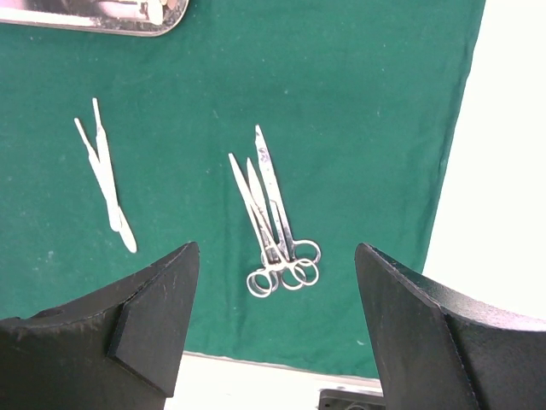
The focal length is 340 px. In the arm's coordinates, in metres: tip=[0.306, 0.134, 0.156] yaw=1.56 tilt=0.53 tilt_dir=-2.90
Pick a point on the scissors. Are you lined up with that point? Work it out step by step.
Scissors: pixel (274, 268)
Going straight down, the gripper lands at: (303, 171)
Error right in the image ≈ -0.025 m
Error up in the image ≈ -0.095 m
Image right, in the arm's axes = (cos(yaw), sin(yaw)) = (cos(1.56), sin(1.56)) = (0.011, 1.000)
Image up, in the arm's axes = (-sin(yaw), cos(yaw)) = (-1.000, 0.011)
Move = error right × image right + error up × image up = -0.025 × (0.011, 1.000) + (-0.095) × (-1.000, 0.011) = (0.095, -0.026) m
New position = tip + move = (0.306, 0.134) + (0.095, -0.026) = (0.401, 0.108) m
Distance to move = √(0.095² + (-0.026)²) = 0.098 m
Lined up (within 0.02 m)? 0.098 ≥ 0.02, so no
